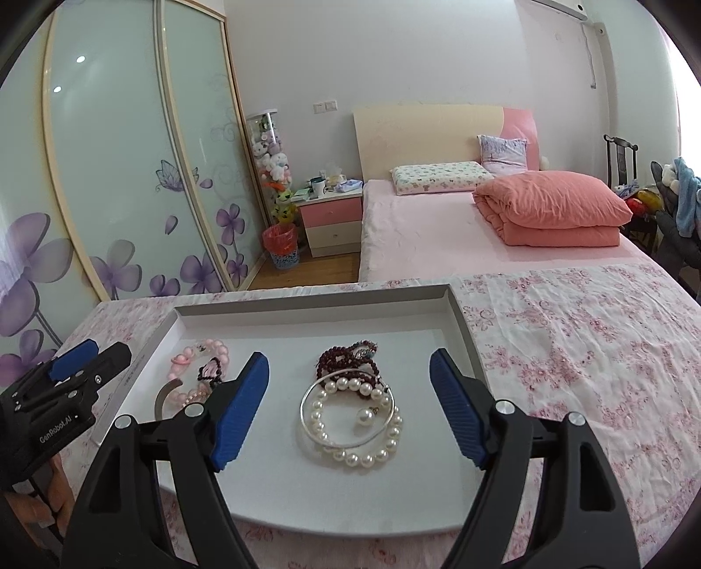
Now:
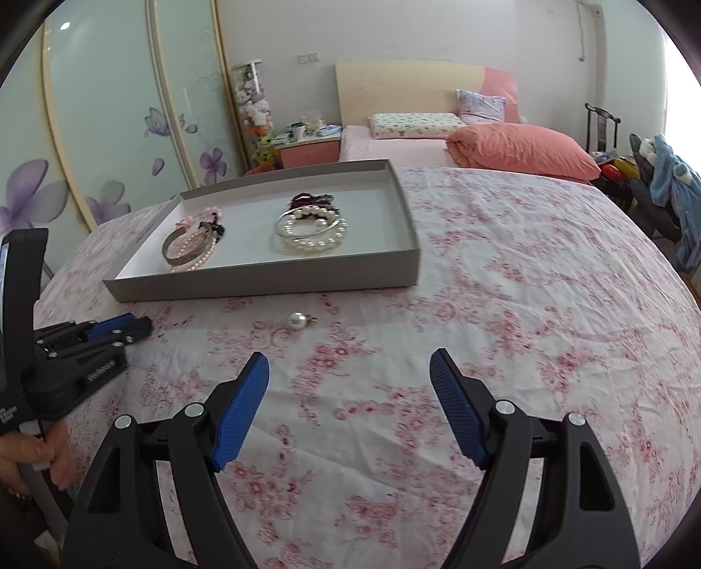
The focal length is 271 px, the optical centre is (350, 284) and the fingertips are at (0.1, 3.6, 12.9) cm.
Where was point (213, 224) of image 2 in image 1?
[215, 379]
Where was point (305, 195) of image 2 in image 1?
[339, 353]
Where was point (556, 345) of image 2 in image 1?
out of view
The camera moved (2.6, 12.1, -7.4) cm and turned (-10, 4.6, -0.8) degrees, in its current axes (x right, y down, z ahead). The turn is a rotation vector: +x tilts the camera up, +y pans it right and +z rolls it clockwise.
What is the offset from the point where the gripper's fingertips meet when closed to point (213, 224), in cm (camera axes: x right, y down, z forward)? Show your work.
Same point in image 1: (215, 379)
Lens distortion: too large to triangulate
Depth by eye ≈ 29.2 cm
Right of the camera ≈ -16.5 cm
Down from the camera ≈ -7.2 cm
From the fingertips = (right, down, depth) - fingertips = (-16.5, -7.2, 29.2) - (0.1, 3.6, 12.9) = (-16.6, -10.8, 16.3) cm
Is that point where the fingertips would close? no
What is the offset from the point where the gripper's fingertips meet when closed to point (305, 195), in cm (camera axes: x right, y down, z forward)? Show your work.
Same point in image 1: (339, 353)
Lens distortion: small
Without the rotation = (339, 353) rotated by (10, -4.6, 0.8) degrees = (317, 304)
Parallax in y = 304 - 195 = 109 px
Pixels from centre = 304 - 284 = 20 px
Depth = (focal length × move down - pixels from centre × move ahead) / parallax = (271 × 12.1 - 20 × (-7.4)) / 109 = (3279.1 - (-148)) / 109 = 3427.1 / 109 = 31.4 cm
Right of the camera ≈ -5.4 cm
Down from the camera ≈ -10.8 cm
From the fingertips = (right, down, depth) - fingertips = (-5.4, -10.8, 31.4) - (0.1, 3.6, 12.9) = (-5.5, -14.4, 18.5) cm
Is that point where the fingertips would close? no
